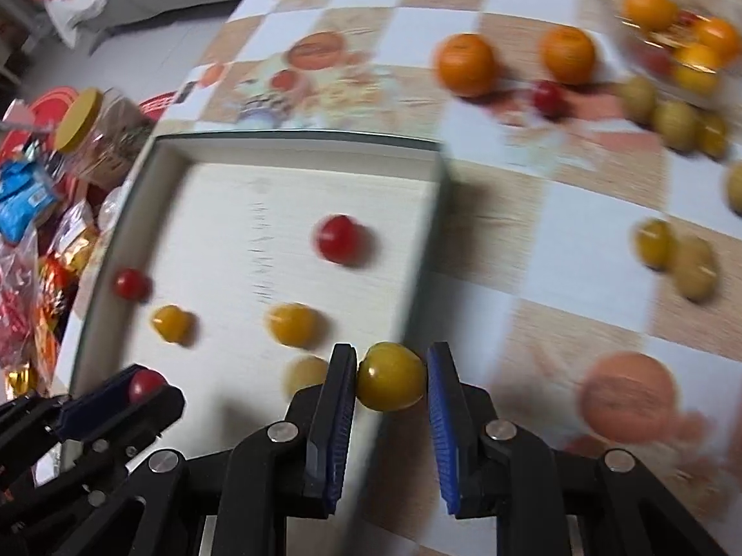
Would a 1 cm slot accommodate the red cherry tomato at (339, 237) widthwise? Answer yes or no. no
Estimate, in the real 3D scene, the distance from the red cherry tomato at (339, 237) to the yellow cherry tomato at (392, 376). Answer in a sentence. The yellow cherry tomato at (392, 376) lies at a distance from the red cherry tomato at (339, 237) of about 0.092 m.
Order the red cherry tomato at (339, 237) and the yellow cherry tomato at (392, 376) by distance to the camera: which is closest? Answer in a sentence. In the depth comparison of the red cherry tomato at (339, 237) and the yellow cherry tomato at (392, 376), the closer one is the yellow cherry tomato.
